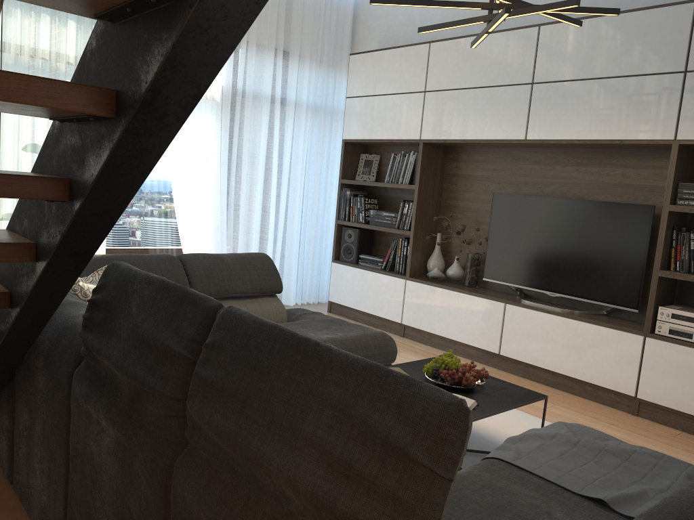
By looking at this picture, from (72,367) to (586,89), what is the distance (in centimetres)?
351

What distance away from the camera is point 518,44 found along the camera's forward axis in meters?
4.29

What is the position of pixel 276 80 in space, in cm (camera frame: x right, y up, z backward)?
(-65, 166, -557)

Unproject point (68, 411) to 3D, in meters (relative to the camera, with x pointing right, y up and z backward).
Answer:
(-0.81, -0.44, -1.75)

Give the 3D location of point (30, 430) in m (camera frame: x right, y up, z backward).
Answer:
(-1.08, -0.58, -2.05)

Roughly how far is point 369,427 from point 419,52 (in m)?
4.61

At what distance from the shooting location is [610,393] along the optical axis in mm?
3856

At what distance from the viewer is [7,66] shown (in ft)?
6.21

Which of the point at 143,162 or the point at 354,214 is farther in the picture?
the point at 354,214

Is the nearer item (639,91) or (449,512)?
(449,512)

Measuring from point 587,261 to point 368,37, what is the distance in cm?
320

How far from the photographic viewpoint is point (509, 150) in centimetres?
474

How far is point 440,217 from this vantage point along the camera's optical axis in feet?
17.3

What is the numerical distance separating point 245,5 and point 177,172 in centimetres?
429

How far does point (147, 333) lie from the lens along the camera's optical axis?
139cm

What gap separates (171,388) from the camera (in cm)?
127

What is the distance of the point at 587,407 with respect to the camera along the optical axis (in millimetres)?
3818

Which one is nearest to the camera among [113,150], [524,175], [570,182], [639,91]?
[113,150]

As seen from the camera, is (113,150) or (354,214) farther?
(354,214)

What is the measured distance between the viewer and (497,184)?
4829 mm

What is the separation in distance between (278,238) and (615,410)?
331cm

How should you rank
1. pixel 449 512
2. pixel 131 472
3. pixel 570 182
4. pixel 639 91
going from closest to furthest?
pixel 131 472 → pixel 449 512 → pixel 639 91 → pixel 570 182

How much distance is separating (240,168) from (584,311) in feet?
10.4
